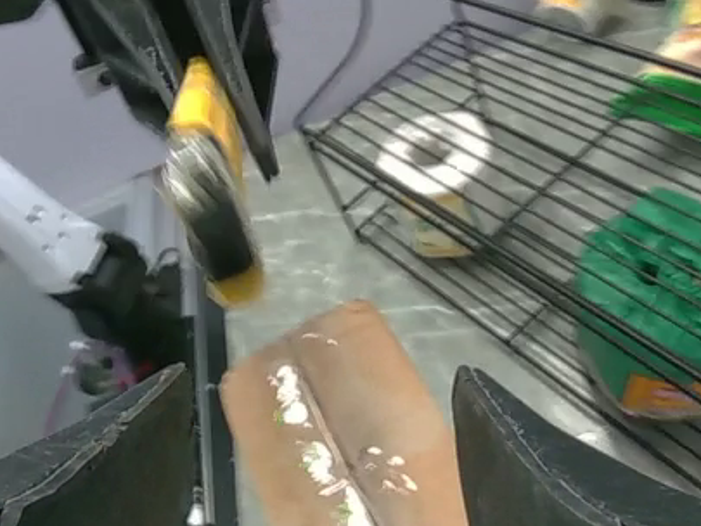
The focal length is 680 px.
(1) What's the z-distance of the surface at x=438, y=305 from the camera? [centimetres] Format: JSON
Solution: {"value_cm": 63.8}
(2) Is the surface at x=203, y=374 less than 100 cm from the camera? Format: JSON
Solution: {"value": true}
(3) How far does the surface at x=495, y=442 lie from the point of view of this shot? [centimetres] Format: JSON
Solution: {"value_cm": 10.4}
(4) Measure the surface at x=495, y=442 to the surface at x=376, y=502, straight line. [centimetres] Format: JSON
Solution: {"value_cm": 22.3}
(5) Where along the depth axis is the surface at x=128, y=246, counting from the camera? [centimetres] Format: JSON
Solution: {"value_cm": 64.8}
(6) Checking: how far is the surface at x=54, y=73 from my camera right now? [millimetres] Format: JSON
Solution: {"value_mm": 814}
